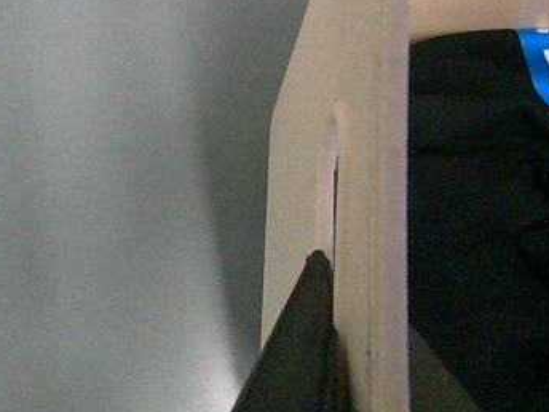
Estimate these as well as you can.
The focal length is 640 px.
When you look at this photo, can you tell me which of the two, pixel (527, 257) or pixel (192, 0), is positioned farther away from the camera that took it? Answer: pixel (192, 0)
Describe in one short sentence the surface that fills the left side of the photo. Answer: It is a plain, smooth grey surface.
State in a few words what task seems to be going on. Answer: Gripping the wall of a pale container
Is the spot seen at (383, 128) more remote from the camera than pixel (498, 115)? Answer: no
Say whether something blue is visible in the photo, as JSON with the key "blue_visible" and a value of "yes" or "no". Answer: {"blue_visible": "yes"}
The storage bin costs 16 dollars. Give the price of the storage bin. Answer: 16 dollars
